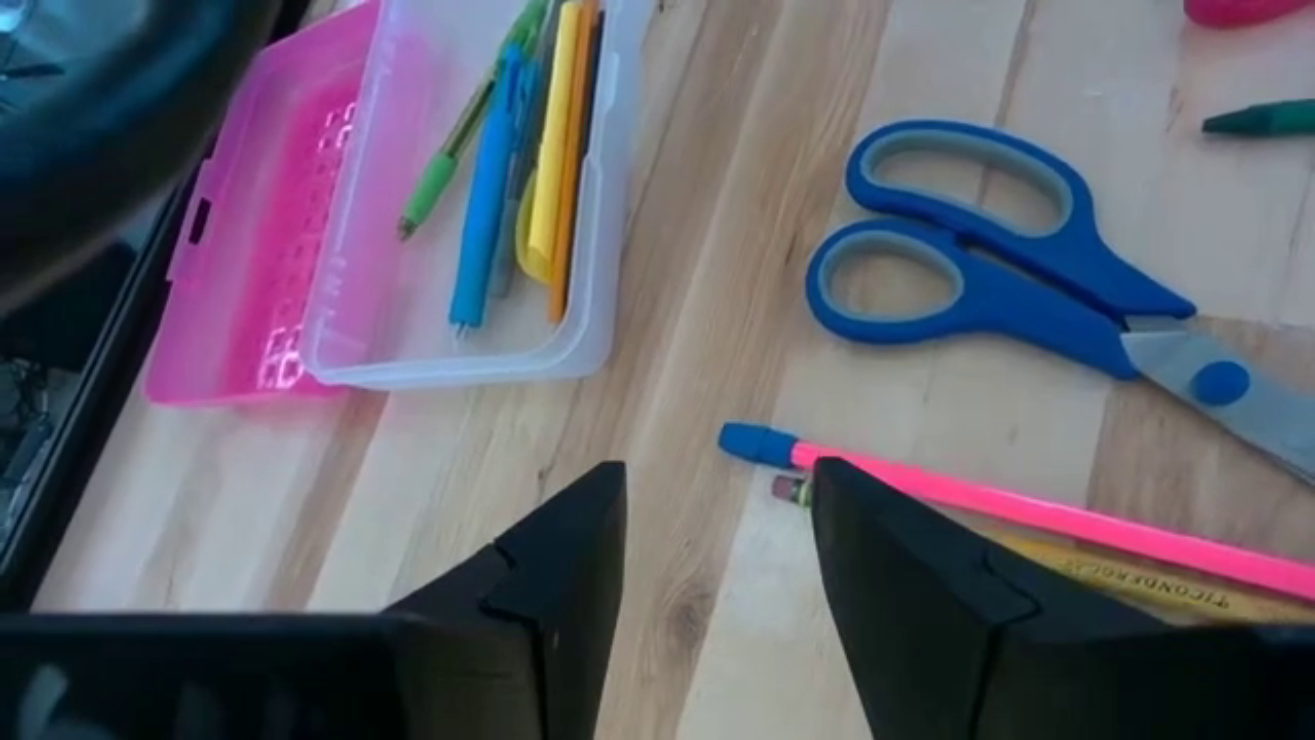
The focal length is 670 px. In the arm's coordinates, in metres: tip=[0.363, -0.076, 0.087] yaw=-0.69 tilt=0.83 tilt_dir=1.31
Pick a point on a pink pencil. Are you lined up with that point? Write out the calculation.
Pink pencil: pixel (755, 442)
Where the gripper would land, going straight down: (837, 557)
Gap right in the image ≈ -0.020 m
Gap up in the image ≈ 0.034 m
Image right, in the arm's axes = (cos(yaw), sin(yaw)) = (cos(-0.69), sin(-0.69)) = (0.771, -0.637)
Image up, in the arm's axes = (-sin(yaw), cos(yaw)) = (0.637, 0.771)
Move = gap right × image right + gap up × image up = -0.020 × (0.771, -0.637) + 0.034 × (0.637, 0.771) = (0.006, 0.039) m
Target = tip + move = (0.363, -0.076) + (0.006, 0.039) = (0.369, -0.037) m
Distance to move = √(0.006² + 0.039²) = 0.039 m
Lined up (within 0.02 m)? 0.039 ≥ 0.02, so no
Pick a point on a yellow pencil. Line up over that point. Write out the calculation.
Yellow pencil: pixel (555, 157)
Where the gripper would land, going straight down: (837, 557)
Gap right in the image ≈ -0.095 m
Gap up in the image ≈ 0.162 m
Image right, in the arm's axes = (cos(yaw), sin(yaw)) = (cos(-0.69), sin(-0.69)) = (0.771, -0.637)
Image up, in the arm's axes = (-sin(yaw), cos(yaw)) = (0.637, 0.771)
Move = gap right × image right + gap up × image up = -0.095 × (0.771, -0.637) + 0.162 × (0.637, 0.771) = (0.030, 0.185) m
Target = tip + move = (0.363, -0.076) + (0.030, 0.185) = (0.393, 0.109) m
Distance to move = √(0.030² + 0.185²) = 0.187 m
Lined up before moving (within 0.02 m)? 0.187 ≥ 0.02, so no
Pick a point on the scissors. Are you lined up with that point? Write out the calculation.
Scissors: pixel (1094, 311)
Where the gripper would land, going straight down: (837, 557)
Gap right in the image ≈ 0.074 m
Gap up in the image ≈ 0.056 m
Image right, in the arm's axes = (cos(yaw), sin(yaw)) = (cos(-0.69), sin(-0.69)) = (0.771, -0.637)
Image up, in the arm's axes = (-sin(yaw), cos(yaw)) = (0.637, 0.771)
Move = gap right × image right + gap up × image up = 0.074 × (0.771, -0.637) + 0.056 × (0.637, 0.771) = (0.093, -0.004) m
Target = tip + move = (0.363, -0.076) + (0.093, -0.004) = (0.456, -0.080) m
Distance to move = √(0.093² + (-0.004)²) = 0.093 m
Lined up (within 0.02 m)? 0.093 ≥ 0.02, so no
